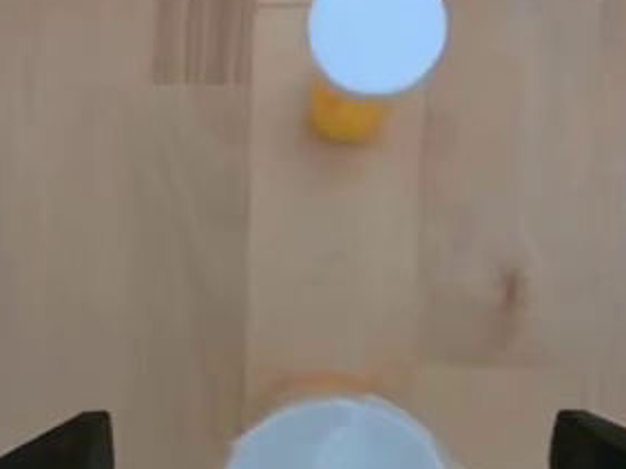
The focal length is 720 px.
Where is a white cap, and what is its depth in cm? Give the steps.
Position in the image: (379, 5)
Endpoints: (308, 26), (445, 26)
Apparent span = 445 − 308 = 137 px
True span ≈ 2.6 cm
Depth = focal length × true span ÷ apparent span = 720 × 2.6 ÷ 137 = 13.7 cm
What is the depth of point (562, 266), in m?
0.20
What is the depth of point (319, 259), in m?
0.20
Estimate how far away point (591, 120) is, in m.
0.19
